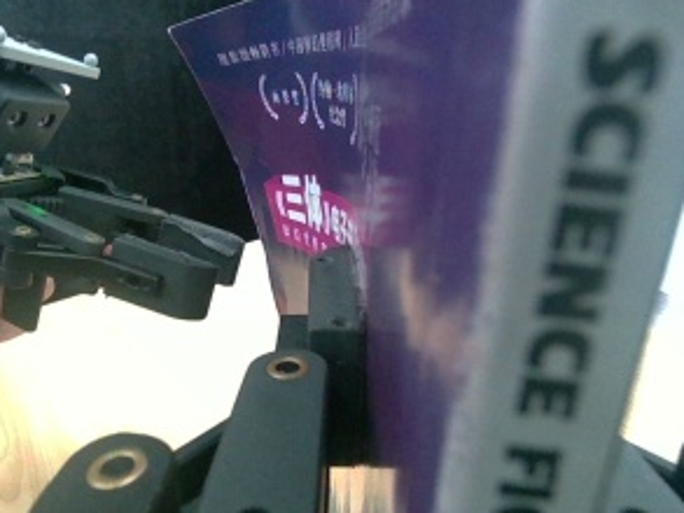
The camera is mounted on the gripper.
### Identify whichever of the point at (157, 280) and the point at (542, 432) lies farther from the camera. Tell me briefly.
The point at (157, 280), by depth.

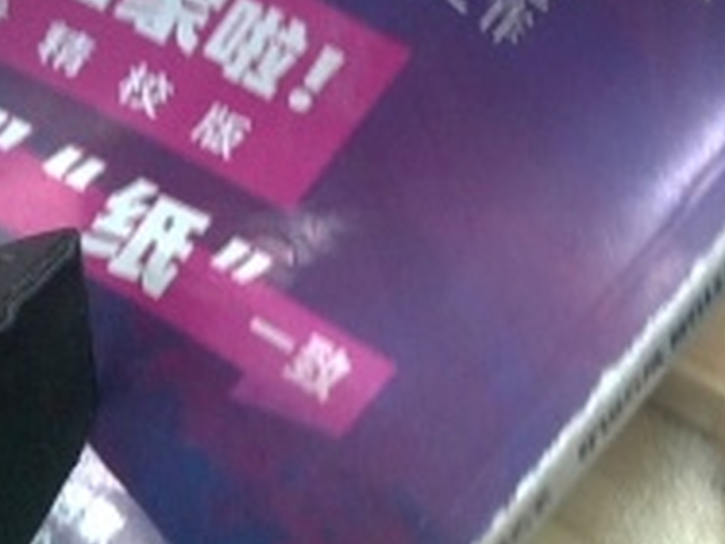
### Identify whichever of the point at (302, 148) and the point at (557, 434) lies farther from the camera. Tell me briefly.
The point at (302, 148), by depth.

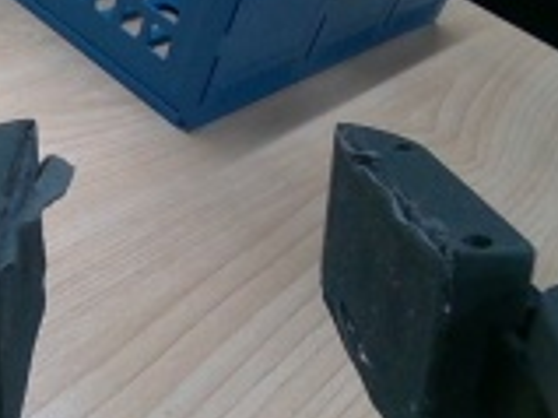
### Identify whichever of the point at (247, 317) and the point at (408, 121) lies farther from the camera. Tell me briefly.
The point at (408, 121), by depth.

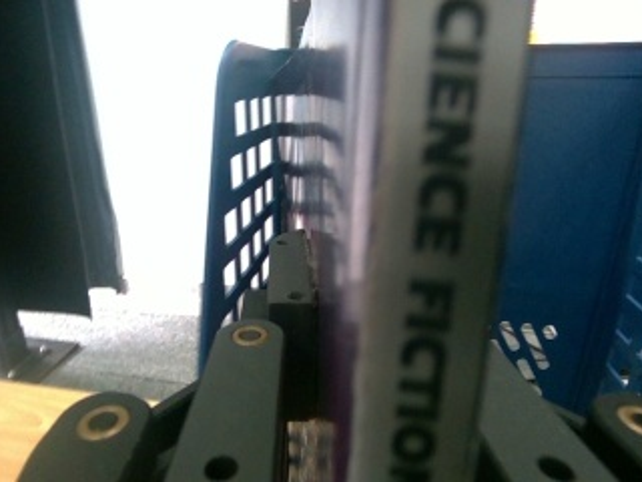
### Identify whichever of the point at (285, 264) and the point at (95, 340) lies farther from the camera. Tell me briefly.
The point at (95, 340), by depth.

